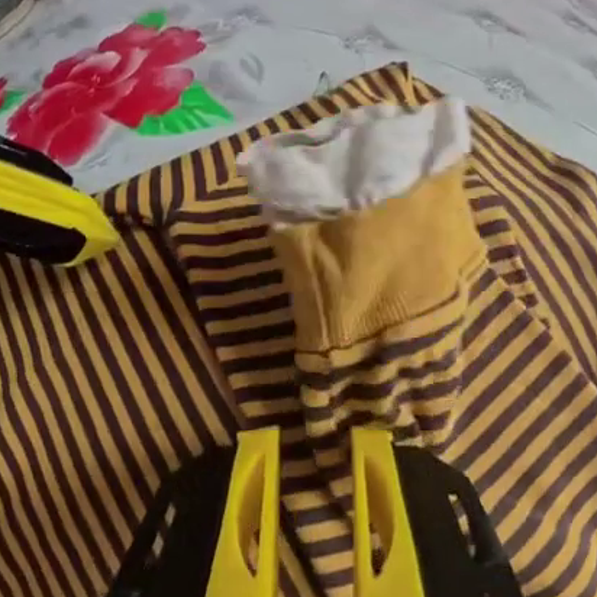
more remote of point [493, 464] and point [39, 439] ... point [39, 439]
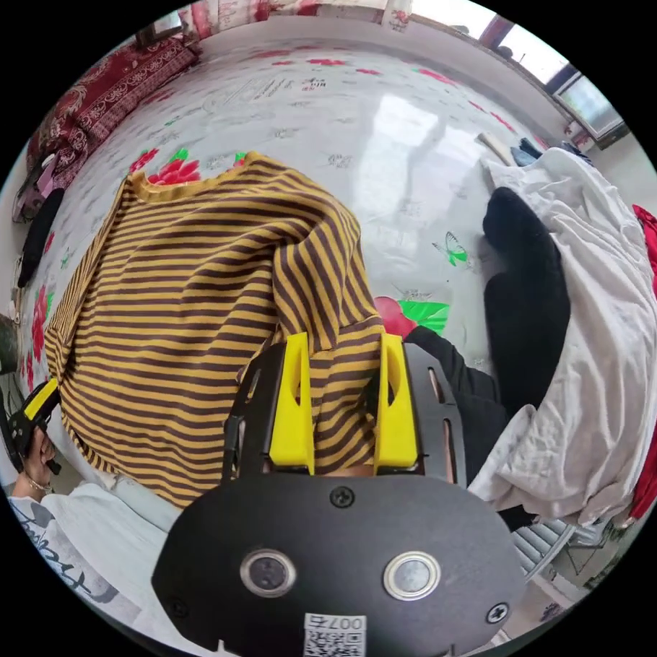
more remote of point [211, 461] and point [365, 190] ... point [365, 190]
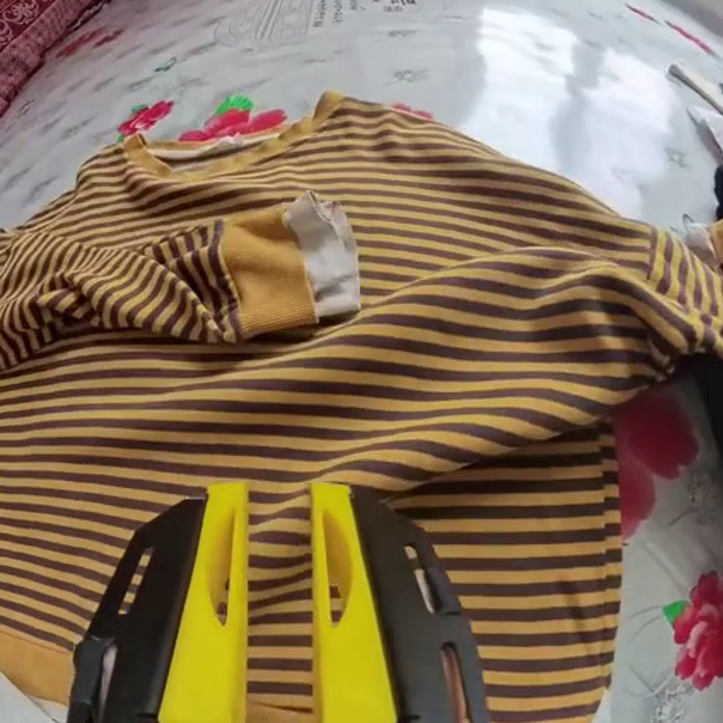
more remote of point [196, 526] and point [213, 336] ... point [213, 336]
